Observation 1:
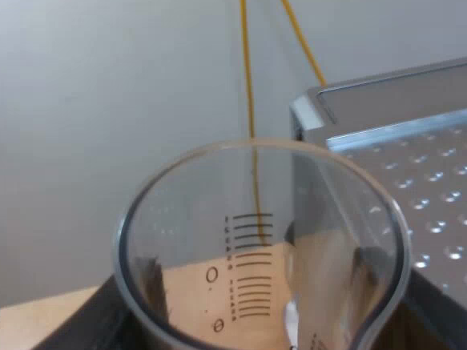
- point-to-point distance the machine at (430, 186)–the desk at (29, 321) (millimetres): 551
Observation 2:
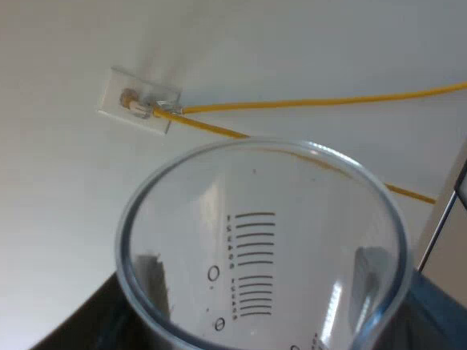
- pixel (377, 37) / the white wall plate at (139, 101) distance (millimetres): 439
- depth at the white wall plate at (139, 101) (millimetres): 781
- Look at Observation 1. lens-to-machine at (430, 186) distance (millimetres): 269
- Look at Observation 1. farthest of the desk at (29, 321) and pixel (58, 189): pixel (58, 189)
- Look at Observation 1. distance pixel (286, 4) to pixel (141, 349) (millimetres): 926
